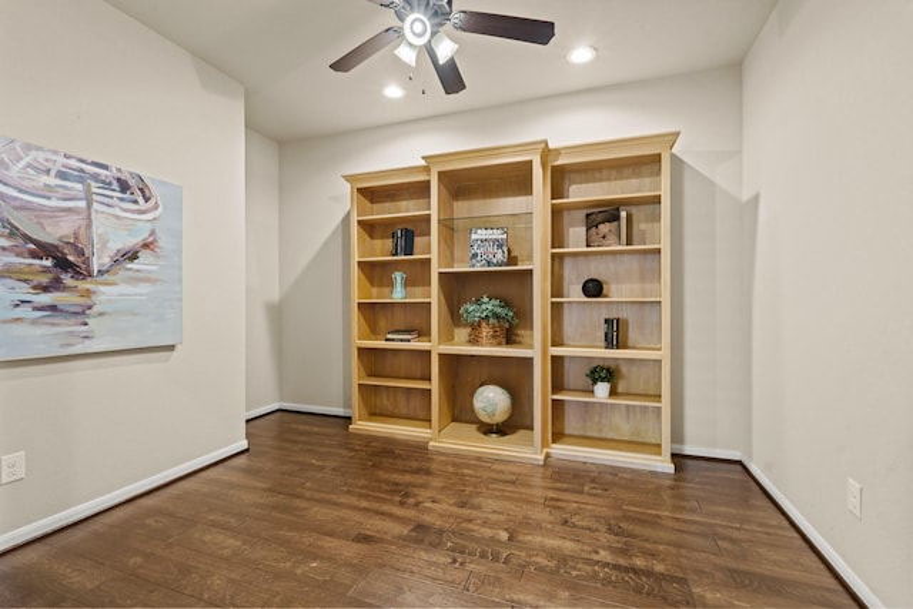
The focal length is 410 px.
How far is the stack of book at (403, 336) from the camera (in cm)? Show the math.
Opposite edges: (385, 336), (419, 336)
True size ≈ 29.3 cm
Size in the image = 419 - 385 = 34 px
Depth = focal length · true size / size in the image = 410 · 29.3 / 34 = 353.3 cm
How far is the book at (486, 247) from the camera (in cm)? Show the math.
Opposite edges: (488, 227), (488, 267)
True size ≈ 31.1 cm
Size in the image = 267 - 227 = 40 px
Depth = focal length · true size / size in the image = 410 · 31.1 / 40 = 318.8 cm
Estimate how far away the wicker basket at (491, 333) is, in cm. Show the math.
Opposite edges: (468, 333), (508, 333)
True size ≈ 30.1 cm
Size in the image = 508 - 468 = 40 px
Depth = focal length · true size / size in the image = 410 · 30.1 / 40 = 308.5 cm
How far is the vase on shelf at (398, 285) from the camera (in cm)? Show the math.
Opposite edges: (399, 271), (398, 299)
True size ≈ 24.5 cm
Size in the image = √((399 - 398)² + (299 - 271)²) = 28 px
Depth = focal length · true size / size in the image = 410 · 24.5 / 28 = 358.8 cm
